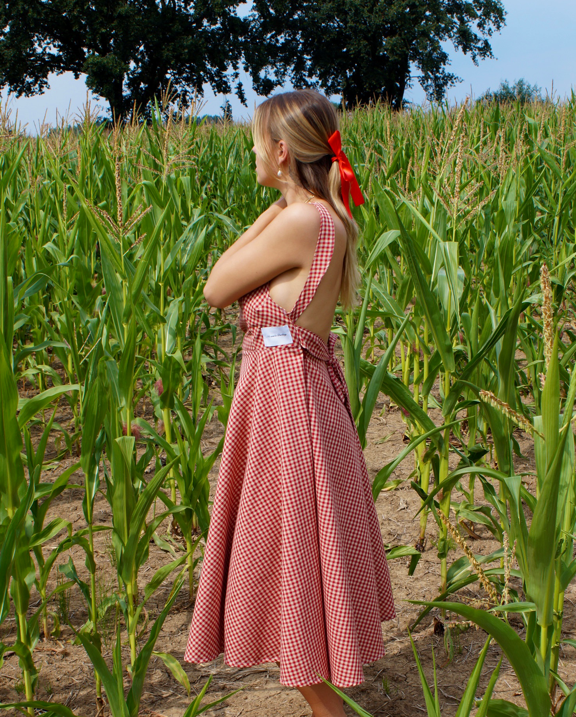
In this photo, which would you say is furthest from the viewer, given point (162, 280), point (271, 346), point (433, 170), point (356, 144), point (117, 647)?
point (356, 144)

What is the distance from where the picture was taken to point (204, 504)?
189 cm

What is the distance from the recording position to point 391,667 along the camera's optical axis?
5.67ft

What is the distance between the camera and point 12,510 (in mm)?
1350

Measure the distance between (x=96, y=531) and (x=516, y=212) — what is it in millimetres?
2634

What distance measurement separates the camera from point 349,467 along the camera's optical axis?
1.49m

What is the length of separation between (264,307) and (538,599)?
810 millimetres

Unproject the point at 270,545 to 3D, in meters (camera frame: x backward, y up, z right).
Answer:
(-1.41, -0.44, -0.04)

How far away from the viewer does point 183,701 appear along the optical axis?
160 cm

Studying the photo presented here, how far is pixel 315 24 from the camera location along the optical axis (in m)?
30.2

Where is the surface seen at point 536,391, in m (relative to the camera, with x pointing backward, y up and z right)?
(-2.07, -0.11, 0.85)

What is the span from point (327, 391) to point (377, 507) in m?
1.22

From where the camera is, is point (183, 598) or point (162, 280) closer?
point (183, 598)

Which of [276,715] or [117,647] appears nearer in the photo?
[117,647]

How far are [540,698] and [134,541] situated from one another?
3.20 ft

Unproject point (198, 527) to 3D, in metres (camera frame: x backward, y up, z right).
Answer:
(-2.42, -0.68, -0.36)

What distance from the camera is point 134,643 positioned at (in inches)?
59.3

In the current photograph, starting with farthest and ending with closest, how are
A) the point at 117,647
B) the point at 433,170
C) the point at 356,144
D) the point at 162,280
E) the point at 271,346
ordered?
the point at 356,144, the point at 433,170, the point at 162,280, the point at 271,346, the point at 117,647

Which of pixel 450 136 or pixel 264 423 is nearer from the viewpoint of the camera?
pixel 264 423

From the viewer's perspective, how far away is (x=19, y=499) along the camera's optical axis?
1.38 meters

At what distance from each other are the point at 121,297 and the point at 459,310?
1.10 metres

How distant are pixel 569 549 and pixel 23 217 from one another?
3.98 metres

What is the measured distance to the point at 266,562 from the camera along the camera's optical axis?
4.64 ft
